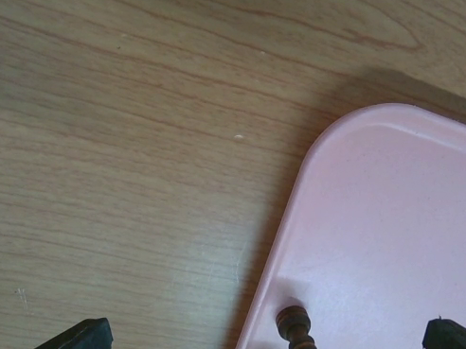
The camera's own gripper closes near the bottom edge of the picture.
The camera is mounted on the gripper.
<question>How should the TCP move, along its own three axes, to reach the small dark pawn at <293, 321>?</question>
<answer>right 1.1 centimeters, down 4.6 centimeters and forward 6.0 centimeters</answer>
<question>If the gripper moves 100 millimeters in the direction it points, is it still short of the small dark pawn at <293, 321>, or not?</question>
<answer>no</answer>
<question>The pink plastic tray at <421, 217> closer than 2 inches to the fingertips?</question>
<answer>no</answer>
